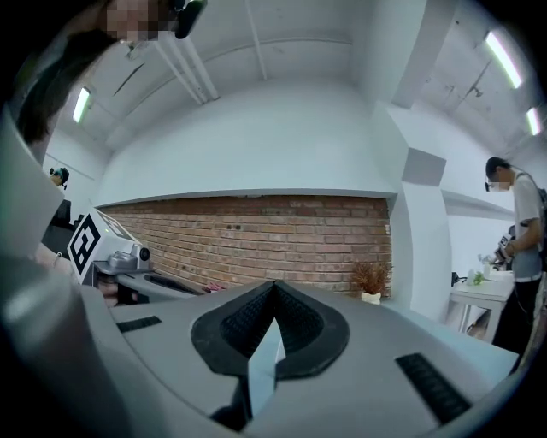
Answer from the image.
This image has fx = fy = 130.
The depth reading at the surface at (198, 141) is 1010 millimetres.
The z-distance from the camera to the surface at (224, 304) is 61 millimetres.
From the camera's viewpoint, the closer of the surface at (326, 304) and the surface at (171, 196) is the surface at (326, 304).
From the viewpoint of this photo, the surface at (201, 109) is 1185 millimetres away.
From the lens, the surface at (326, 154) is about 776 millimetres away.
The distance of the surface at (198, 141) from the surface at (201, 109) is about 664 millimetres.
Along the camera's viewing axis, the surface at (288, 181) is 766 millimetres out.
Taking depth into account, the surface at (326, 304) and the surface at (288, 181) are 753 millimetres apart.
